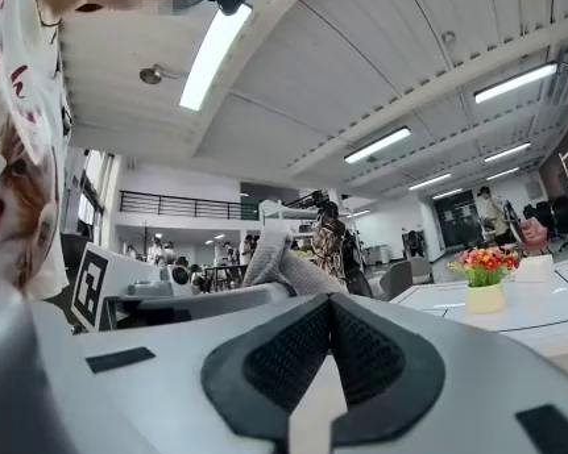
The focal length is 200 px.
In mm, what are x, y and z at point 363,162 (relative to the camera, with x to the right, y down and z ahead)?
(1799, -1484, 4170)

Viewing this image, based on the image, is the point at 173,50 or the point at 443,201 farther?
the point at 443,201

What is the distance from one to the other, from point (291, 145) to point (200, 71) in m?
2.179

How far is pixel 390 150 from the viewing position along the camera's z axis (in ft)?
11.904

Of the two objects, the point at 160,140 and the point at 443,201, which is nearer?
the point at 160,140

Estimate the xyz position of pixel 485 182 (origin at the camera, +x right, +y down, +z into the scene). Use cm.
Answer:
(567.3, -111.1, 376.0)

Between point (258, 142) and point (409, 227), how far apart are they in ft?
13.095

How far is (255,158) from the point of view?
3.785 metres

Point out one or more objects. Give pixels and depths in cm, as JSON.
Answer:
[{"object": "pot", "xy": [485, 298], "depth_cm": 38.9}]

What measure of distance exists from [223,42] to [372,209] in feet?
16.173

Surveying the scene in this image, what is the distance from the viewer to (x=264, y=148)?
3.440m

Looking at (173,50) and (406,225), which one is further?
(406,225)

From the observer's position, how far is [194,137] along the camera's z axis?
2.682 meters

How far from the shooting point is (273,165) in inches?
162.63

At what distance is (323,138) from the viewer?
3.200m

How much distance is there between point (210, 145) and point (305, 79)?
1.991m

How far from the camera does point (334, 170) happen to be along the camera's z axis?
4.514 meters

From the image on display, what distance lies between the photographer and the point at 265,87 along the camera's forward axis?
79.98 inches
